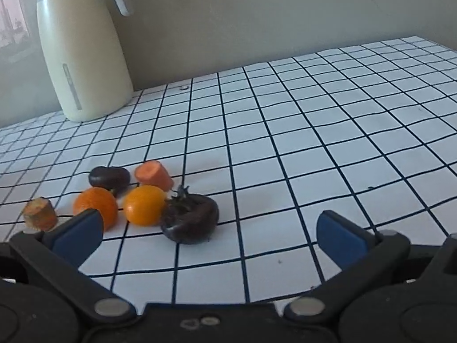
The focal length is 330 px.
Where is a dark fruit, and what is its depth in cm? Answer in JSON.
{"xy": [190, 216], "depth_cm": 22.8}
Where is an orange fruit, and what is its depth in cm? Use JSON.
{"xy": [143, 204], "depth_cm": 24.9}
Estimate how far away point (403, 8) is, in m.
0.551
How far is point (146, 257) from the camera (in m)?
0.231
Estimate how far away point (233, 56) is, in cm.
59.6
